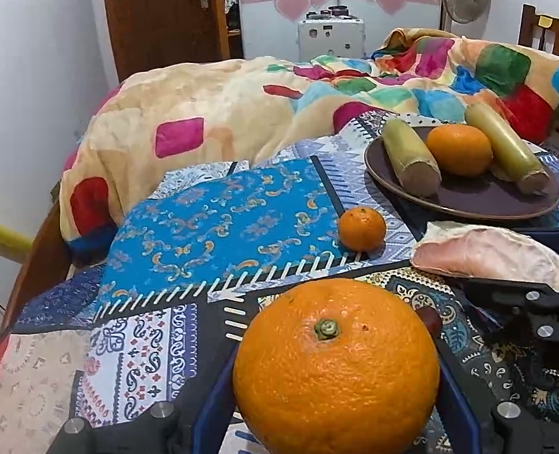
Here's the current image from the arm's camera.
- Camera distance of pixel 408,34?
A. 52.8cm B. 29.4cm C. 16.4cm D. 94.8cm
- D. 94.8cm
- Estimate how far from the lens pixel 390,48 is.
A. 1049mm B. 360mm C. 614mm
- A. 1049mm
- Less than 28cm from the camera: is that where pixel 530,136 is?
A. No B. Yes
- A. No
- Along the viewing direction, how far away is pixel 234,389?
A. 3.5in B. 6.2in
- A. 3.5in
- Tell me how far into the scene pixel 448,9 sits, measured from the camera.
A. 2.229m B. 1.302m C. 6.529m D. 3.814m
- B. 1.302m
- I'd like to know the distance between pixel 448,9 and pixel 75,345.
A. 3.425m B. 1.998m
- B. 1.998m
